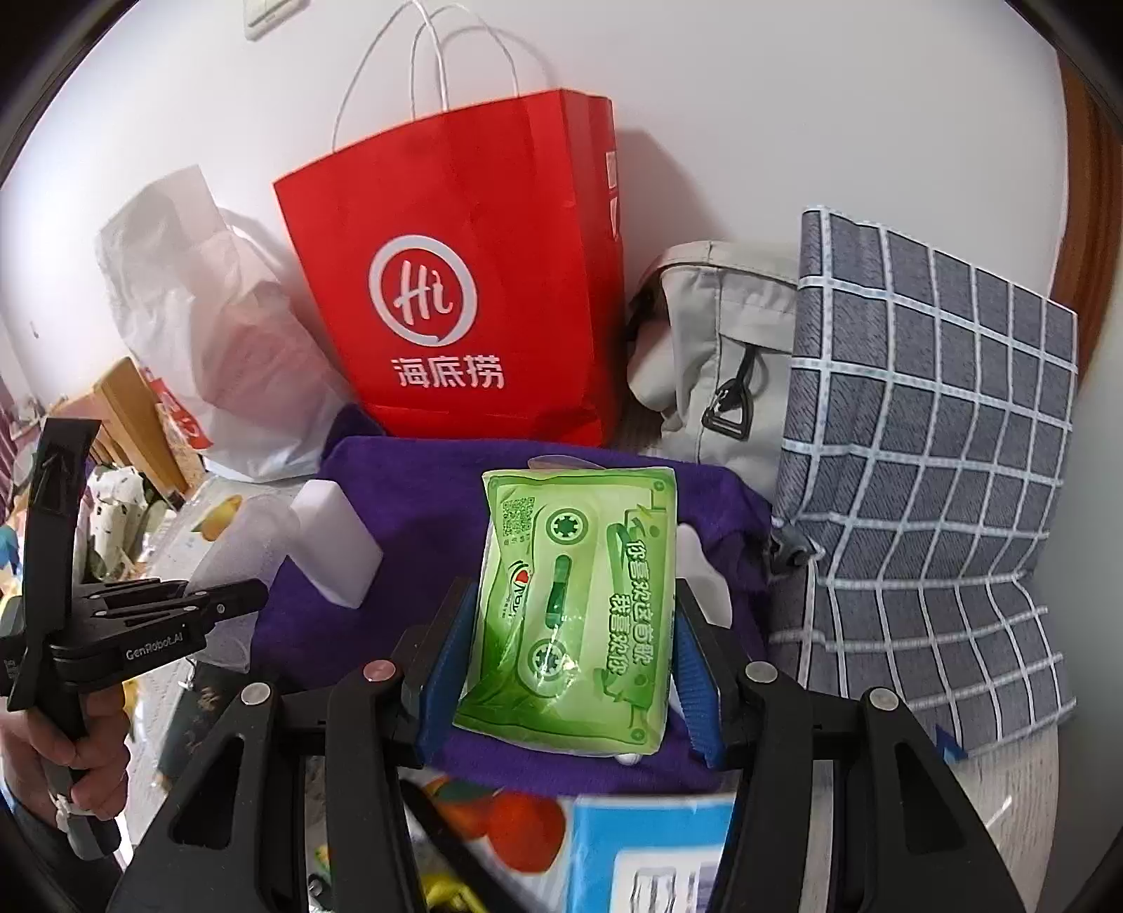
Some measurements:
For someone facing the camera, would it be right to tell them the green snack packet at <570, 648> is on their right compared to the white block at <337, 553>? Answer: no
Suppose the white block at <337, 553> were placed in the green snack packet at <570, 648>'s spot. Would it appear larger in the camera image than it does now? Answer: yes
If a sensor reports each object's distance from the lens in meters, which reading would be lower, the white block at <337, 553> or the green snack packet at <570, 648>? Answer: the green snack packet
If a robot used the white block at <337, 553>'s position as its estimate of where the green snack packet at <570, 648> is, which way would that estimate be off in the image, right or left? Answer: left
